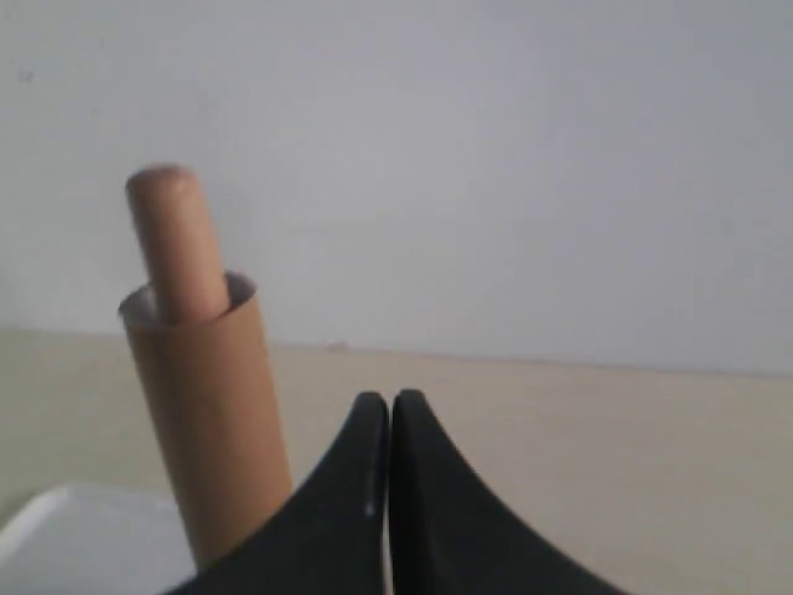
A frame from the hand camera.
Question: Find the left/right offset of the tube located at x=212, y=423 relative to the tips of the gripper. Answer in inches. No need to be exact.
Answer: Approximately 3 in left.

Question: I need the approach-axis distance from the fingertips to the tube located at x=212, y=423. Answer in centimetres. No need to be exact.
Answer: Something like 9 cm.

